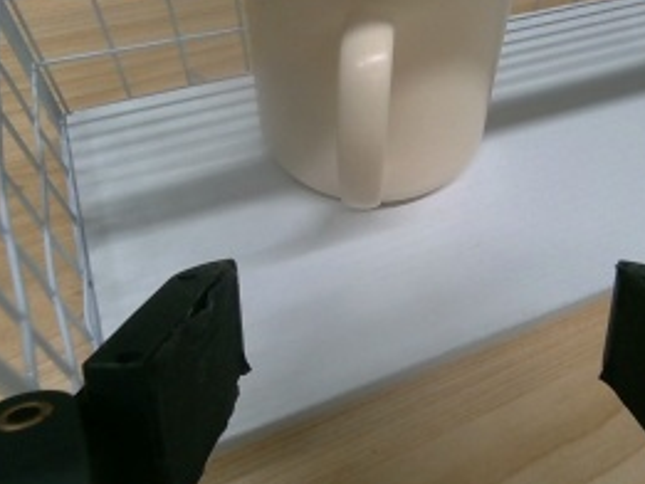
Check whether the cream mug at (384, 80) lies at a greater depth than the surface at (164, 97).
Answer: no
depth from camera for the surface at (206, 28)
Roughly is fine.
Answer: approximately 29 cm
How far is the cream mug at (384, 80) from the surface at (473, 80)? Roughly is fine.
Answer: approximately 5 cm
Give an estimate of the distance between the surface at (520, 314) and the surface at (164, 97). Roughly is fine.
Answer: approximately 17 cm
